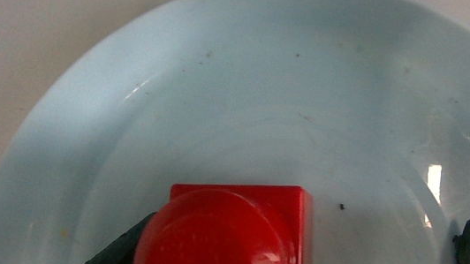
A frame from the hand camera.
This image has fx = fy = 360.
how far left-right is the red block @ 232,259 relative to the hand
Report lengths in millimetres. Digits only. Positive means right.
-17
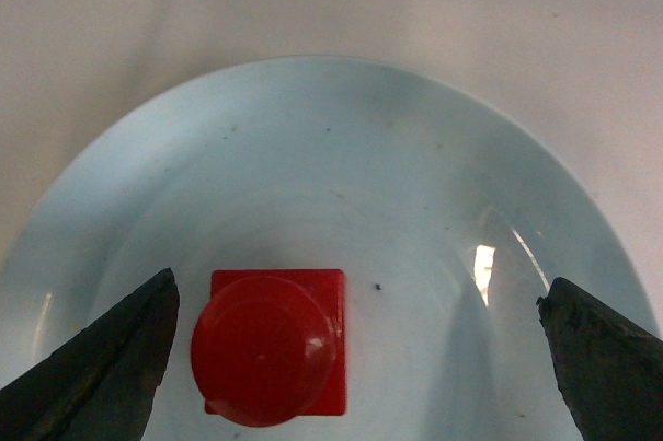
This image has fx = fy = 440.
how far left-right is the pale blue plate relative to the hand
Report lengths in millimetres. Digits only. Count right as positive.
+16
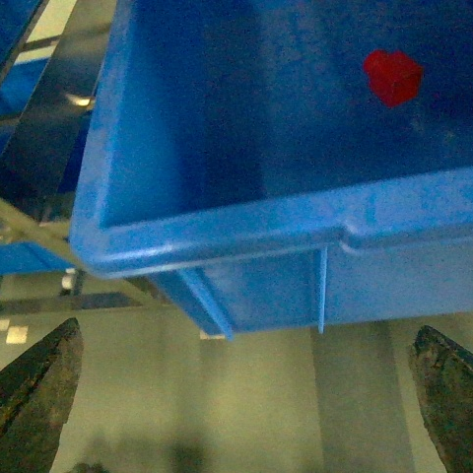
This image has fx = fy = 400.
how far left-right is the red block relative to the hand
Report lengths in millimetres. Digits only. Count right as positive.
+161
